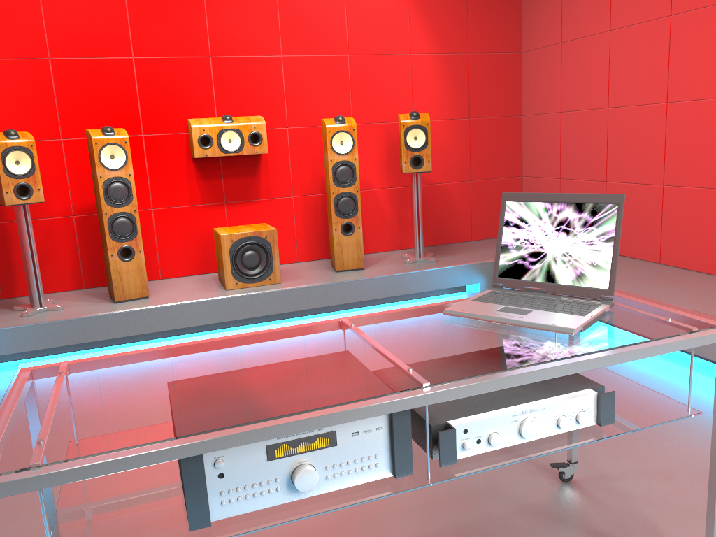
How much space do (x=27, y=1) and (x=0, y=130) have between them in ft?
2.66

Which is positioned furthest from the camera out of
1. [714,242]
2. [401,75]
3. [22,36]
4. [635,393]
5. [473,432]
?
[401,75]

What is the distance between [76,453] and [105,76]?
3.62 m

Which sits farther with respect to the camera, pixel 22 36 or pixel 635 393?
pixel 22 36

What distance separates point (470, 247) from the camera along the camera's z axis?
4.90 metres

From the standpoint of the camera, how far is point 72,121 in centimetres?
401

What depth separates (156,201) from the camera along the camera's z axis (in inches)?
168

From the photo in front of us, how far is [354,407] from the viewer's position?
1124 mm

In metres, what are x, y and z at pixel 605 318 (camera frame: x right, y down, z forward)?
(0.60, 0.12, 1.50)

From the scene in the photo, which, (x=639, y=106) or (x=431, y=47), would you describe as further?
(x=431, y=47)

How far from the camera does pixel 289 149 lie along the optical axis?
4532 mm

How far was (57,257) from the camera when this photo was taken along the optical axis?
4.13 metres

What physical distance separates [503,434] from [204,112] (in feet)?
11.7

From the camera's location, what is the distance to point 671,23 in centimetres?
367

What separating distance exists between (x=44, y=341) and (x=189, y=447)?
2839mm

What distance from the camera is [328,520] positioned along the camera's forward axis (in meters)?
1.92

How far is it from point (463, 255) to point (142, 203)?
232 cm

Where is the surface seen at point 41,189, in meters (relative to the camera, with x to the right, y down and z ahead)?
(-1.82, -0.46, 3.56)

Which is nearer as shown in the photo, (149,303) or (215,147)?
(149,303)

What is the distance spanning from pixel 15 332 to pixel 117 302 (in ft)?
1.90

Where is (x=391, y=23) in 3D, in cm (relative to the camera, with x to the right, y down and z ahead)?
(25, -183, 463)

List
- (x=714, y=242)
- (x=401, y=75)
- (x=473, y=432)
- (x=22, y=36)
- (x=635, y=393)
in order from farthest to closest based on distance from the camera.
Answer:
(x=401, y=75) > (x=22, y=36) > (x=714, y=242) > (x=635, y=393) > (x=473, y=432)

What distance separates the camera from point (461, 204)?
16.7 feet
